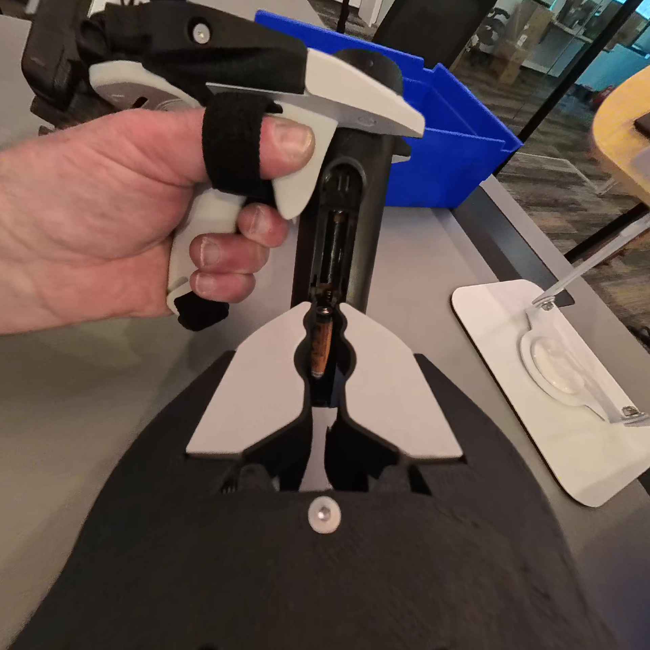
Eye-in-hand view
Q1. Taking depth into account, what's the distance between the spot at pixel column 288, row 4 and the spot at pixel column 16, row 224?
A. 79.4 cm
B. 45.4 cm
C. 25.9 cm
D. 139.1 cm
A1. D

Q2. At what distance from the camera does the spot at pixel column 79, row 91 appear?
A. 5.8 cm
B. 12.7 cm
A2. B

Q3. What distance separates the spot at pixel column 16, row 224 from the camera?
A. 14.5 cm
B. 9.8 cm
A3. B

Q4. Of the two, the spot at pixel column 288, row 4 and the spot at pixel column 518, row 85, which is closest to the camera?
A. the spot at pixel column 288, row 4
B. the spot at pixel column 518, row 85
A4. A

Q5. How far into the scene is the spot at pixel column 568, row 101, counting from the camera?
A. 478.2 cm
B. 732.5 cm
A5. A

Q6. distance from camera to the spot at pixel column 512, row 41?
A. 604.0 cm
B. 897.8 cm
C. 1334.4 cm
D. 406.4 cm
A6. D

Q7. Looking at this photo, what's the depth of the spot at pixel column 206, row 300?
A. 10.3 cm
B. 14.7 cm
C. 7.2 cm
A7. B

